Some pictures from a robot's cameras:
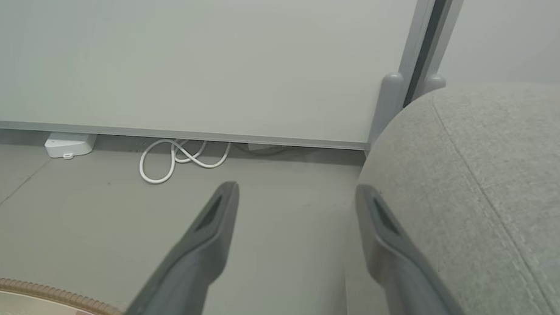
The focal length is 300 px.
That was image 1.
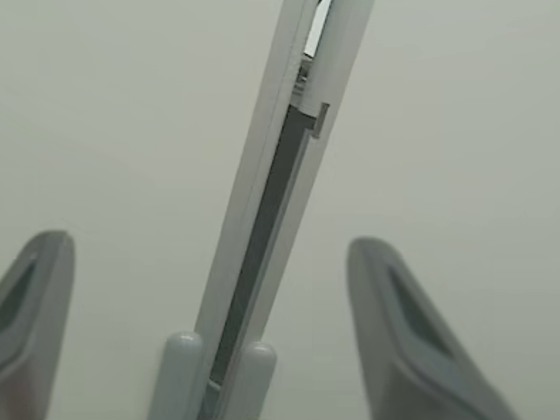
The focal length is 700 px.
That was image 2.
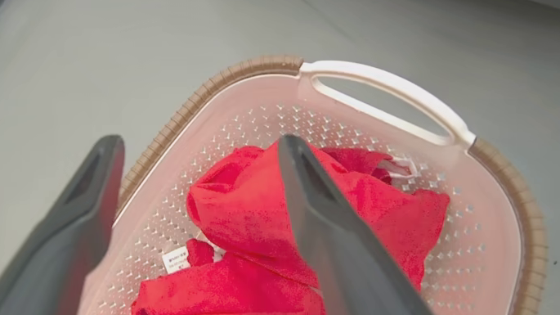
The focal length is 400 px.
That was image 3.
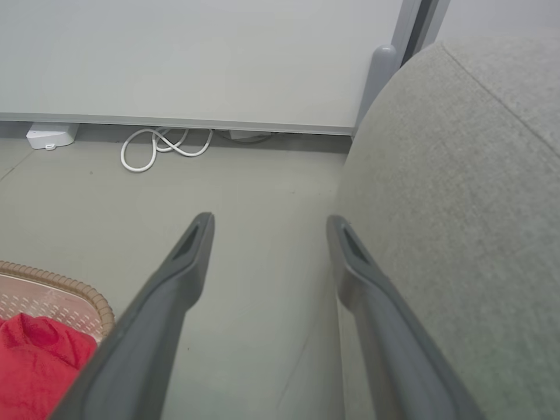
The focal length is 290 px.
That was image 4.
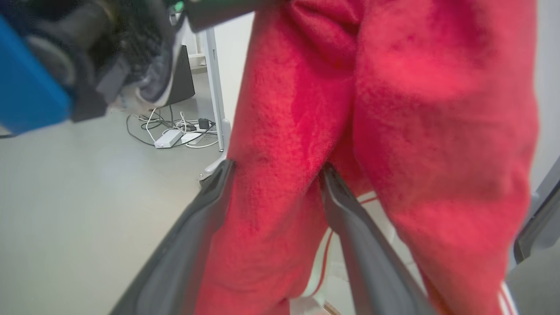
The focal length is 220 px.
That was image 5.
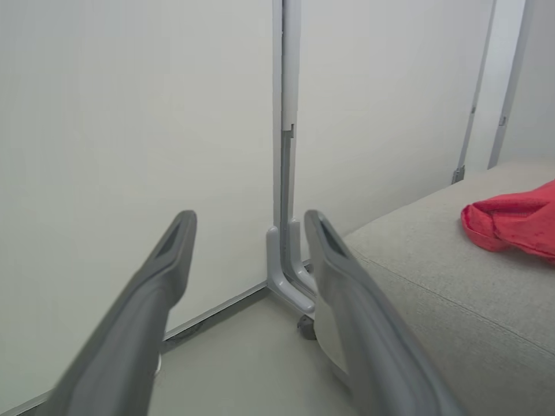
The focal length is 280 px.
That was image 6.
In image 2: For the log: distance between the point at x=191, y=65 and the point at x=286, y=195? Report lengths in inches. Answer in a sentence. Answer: The estimated distance from the point at x=286, y=195 to the point at x=191, y=65 is 6.2 in.
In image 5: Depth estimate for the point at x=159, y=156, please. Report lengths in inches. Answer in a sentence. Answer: The image puts the point at x=159, y=156 at a depth of 44.2 in.
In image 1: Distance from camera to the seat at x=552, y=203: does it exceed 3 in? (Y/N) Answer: Y.
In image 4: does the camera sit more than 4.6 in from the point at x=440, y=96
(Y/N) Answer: Y.
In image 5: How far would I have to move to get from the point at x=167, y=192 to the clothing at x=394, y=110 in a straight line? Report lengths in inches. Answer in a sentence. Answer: The straight-line distance between the point at x=167, y=192 and the clothing at x=394, y=110 is 37.9 in.
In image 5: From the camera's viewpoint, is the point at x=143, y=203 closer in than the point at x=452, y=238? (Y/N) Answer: N.
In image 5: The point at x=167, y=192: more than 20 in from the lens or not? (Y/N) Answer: Y.
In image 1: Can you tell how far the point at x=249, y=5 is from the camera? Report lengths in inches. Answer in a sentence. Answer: The camera sees the point at x=249, y=5 at a depth of 20.1 in.
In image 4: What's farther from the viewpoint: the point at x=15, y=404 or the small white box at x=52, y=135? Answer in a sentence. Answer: Between the small white box at x=52, y=135 and the point at x=15, y=404, the one that lies farther from the camera is the small white box at x=52, y=135.
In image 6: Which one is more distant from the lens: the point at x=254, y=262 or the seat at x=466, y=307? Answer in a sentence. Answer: Between the point at x=254, y=262 and the seat at x=466, y=307, the object deeper in the scene is the point at x=254, y=262.
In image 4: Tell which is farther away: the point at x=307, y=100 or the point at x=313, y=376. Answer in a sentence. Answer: Out of the point at x=307, y=100 and the point at x=313, y=376, the one further from the camera is the point at x=307, y=100.
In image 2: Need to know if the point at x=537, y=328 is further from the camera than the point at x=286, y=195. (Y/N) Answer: Y.
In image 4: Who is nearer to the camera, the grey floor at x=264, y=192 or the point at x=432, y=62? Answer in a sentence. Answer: Between the point at x=432, y=62 and the grey floor at x=264, y=192, the nearer to the camera turns out to be the point at x=432, y=62.
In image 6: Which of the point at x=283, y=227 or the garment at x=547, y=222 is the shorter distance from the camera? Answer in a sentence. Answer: Of the two, the point at x=283, y=227 and the garment at x=547, y=222, the one nearest the camera is the garment at x=547, y=222.
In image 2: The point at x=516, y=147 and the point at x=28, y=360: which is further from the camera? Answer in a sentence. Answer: Of the point at x=516, y=147 and the point at x=28, y=360, the one sitting further away is the point at x=516, y=147.
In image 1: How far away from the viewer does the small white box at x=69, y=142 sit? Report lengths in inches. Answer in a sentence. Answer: The distance between the camera and the small white box at x=69, y=142 comes out to 28.1 in.
